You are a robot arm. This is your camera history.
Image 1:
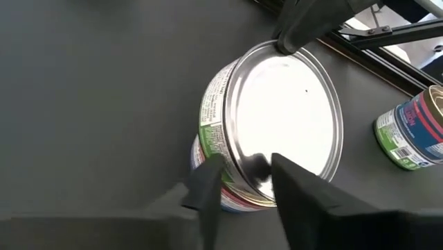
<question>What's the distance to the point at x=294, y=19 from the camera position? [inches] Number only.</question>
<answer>4.3</answer>
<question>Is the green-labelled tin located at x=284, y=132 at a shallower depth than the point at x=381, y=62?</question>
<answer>Yes.</answer>
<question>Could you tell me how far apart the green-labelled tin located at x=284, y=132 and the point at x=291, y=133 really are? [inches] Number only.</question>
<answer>0.2</answer>
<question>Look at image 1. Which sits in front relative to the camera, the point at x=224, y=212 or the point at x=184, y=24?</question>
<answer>point at x=224, y=212</answer>
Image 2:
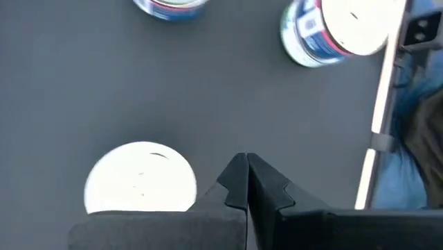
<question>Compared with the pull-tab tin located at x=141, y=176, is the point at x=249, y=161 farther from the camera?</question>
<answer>No.</answer>
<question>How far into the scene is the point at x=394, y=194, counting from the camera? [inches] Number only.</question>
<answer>13.9</answer>
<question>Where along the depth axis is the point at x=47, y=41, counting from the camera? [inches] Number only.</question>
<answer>7.7</answer>
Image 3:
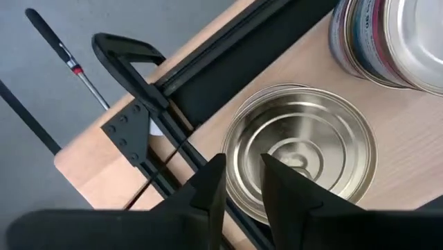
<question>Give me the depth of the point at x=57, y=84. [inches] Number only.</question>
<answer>45.9</answer>
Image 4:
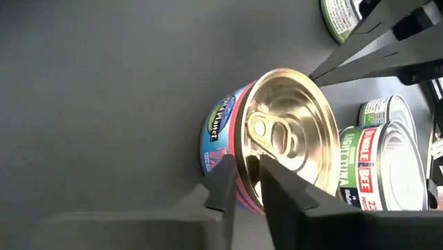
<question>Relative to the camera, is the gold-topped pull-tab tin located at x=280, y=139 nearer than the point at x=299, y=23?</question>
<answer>Yes.</answer>
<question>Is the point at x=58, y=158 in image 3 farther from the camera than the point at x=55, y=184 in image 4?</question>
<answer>Yes.</answer>
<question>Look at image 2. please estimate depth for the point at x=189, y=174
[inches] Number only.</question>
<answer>7.9</answer>
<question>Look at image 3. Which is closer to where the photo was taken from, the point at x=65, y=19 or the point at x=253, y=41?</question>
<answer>point at x=253, y=41</answer>
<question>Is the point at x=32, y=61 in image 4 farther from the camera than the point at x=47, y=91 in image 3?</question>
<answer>No.</answer>
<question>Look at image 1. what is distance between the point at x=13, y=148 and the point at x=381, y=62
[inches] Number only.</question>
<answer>19.5</answer>
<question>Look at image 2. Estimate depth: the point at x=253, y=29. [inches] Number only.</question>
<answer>10.1</answer>
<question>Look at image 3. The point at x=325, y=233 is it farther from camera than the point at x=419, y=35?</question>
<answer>No.</answer>
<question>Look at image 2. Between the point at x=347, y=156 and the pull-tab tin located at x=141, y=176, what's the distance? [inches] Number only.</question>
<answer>11.0</answer>
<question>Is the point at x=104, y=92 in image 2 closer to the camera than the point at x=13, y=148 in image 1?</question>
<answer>No.</answer>
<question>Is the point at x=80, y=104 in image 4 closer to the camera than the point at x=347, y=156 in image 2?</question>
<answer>Yes.</answer>
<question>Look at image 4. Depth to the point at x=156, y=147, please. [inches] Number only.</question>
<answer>4.8</answer>
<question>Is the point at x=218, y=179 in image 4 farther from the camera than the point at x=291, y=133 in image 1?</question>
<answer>No.</answer>
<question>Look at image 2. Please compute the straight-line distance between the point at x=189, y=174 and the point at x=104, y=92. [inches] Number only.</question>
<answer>4.4</answer>
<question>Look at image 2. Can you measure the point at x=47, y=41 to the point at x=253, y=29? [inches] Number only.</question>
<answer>8.0</answer>
